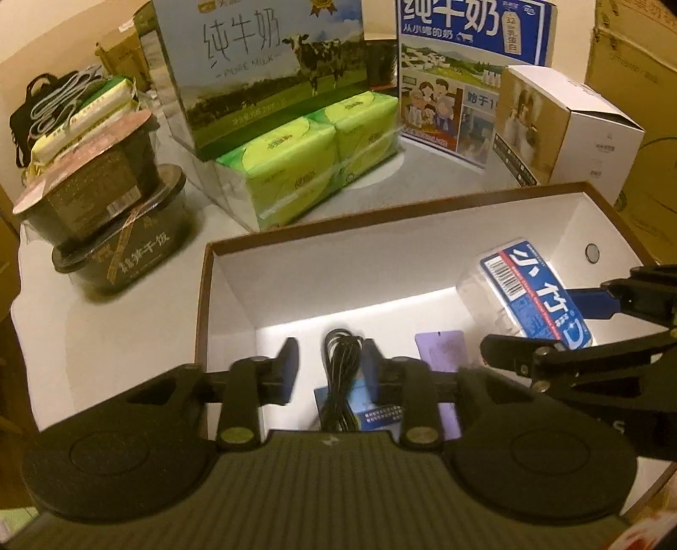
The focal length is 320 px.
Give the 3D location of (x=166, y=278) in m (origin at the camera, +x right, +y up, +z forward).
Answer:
(-0.201, -0.012, 0.350)

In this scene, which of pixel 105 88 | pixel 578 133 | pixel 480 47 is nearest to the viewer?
pixel 578 133

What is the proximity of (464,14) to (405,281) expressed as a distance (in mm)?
362

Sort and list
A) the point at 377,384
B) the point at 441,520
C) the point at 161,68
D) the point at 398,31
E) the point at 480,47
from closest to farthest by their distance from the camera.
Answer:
1. the point at 441,520
2. the point at 377,384
3. the point at 161,68
4. the point at 480,47
5. the point at 398,31

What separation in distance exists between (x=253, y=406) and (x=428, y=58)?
484 millimetres

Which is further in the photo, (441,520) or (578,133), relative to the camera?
(578,133)

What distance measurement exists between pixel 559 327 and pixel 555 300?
18 millimetres

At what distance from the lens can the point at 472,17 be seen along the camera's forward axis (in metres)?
0.281

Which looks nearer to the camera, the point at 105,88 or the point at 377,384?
the point at 377,384

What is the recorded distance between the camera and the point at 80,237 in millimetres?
275

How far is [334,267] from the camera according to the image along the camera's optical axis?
0.798 feet

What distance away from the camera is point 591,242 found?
23.4 centimetres

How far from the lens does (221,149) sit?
0.333m

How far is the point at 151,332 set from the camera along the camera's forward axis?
0.301 m

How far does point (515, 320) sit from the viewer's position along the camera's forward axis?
141 mm

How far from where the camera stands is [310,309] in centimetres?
28.0

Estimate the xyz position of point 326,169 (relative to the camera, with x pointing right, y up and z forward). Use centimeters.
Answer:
(-0.4, 12.1, 37.5)

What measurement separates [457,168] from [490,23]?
0.758 feet

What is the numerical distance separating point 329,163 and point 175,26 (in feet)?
0.802

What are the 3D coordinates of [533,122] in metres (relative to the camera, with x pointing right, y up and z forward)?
(0.207, 0.149, 0.248)

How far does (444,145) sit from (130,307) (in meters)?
0.510

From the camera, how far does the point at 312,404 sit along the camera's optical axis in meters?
0.244

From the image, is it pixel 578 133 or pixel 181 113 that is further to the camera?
pixel 181 113
